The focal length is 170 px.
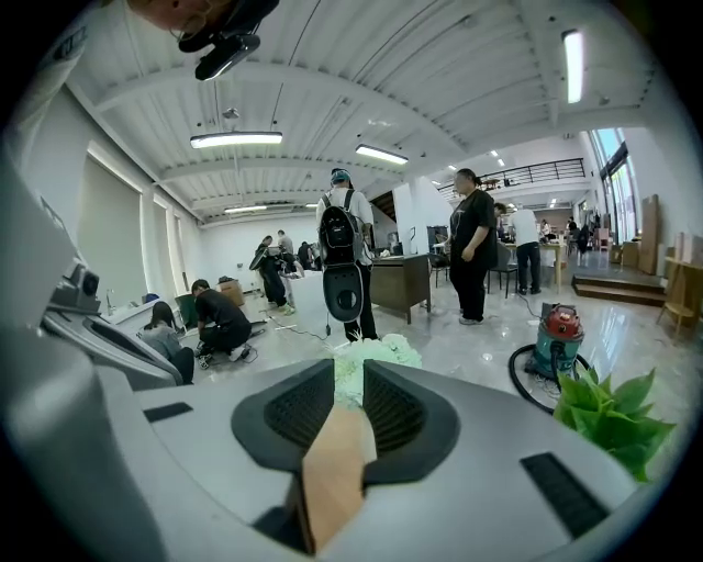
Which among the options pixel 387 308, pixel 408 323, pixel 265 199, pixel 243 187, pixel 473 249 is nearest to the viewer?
pixel 473 249

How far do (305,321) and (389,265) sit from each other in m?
1.492

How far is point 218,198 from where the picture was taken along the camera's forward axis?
3.458 m

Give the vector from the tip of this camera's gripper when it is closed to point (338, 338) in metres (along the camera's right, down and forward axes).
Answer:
(-0.121, 0.625, 1.719)

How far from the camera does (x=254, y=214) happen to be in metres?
4.561

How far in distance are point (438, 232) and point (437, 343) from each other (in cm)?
435.2

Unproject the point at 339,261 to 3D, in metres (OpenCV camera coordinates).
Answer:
(-0.079, -0.135, 1.282)

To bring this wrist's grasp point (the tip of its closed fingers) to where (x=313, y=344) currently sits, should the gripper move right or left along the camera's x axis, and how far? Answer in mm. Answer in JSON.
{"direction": "left", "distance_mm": 405}

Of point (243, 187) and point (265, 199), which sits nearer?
point (243, 187)

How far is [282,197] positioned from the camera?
14.212 feet

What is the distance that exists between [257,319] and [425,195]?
545.8cm

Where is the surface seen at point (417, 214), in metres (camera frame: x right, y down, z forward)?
(1.884, -1.797, 4.264)

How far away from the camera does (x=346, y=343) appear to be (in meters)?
1.711

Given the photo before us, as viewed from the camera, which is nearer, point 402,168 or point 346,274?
point 346,274

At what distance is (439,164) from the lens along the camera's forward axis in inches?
127.58

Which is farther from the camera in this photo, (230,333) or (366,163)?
(366,163)

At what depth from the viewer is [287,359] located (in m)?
1.520

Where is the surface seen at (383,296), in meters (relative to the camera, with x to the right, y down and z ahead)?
(0.440, 0.233, 2.133)

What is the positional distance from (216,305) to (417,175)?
5.007m

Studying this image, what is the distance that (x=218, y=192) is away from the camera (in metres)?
3.245

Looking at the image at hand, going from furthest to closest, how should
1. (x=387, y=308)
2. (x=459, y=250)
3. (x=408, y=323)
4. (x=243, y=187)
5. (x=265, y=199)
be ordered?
(x=265, y=199) > (x=243, y=187) > (x=387, y=308) > (x=408, y=323) > (x=459, y=250)

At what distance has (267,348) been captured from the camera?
5.732ft

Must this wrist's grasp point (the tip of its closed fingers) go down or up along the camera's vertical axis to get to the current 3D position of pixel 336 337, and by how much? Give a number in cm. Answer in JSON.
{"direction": "down", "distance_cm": 62.5}

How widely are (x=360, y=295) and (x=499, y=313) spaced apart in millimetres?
1769

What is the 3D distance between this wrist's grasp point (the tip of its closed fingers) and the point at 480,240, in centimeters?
159.4

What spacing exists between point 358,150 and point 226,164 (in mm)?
2355

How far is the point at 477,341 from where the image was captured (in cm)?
124.4
